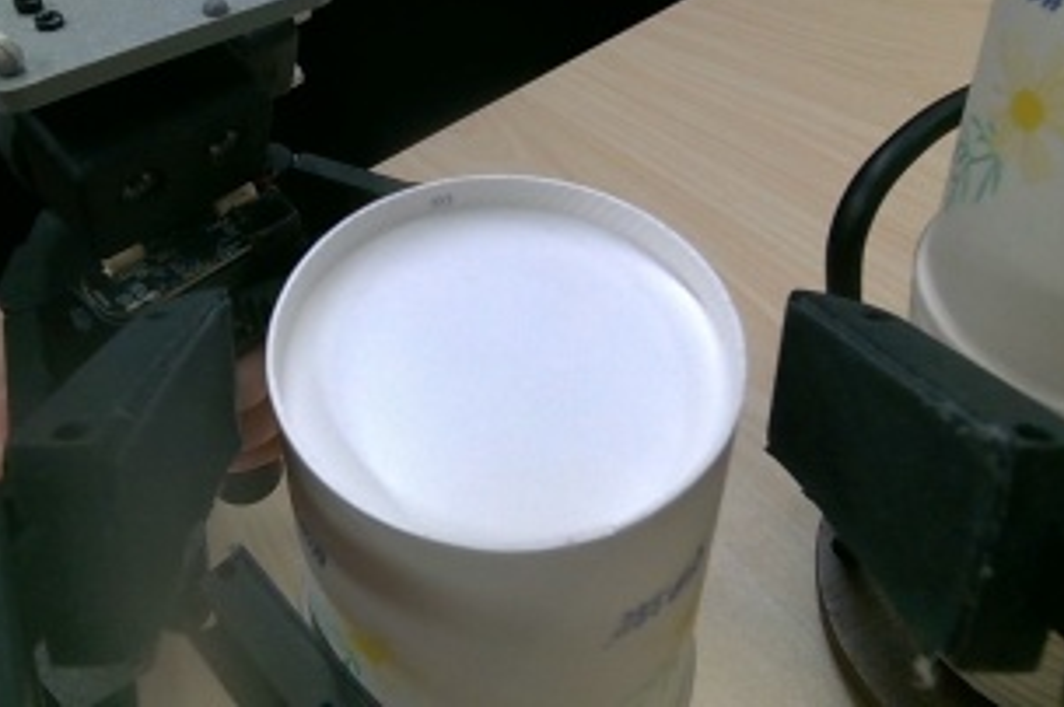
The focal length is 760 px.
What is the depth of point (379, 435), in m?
0.08
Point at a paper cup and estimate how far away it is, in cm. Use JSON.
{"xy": [505, 351], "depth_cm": 8.4}
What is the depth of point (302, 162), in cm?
18.2
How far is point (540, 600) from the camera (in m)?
0.07
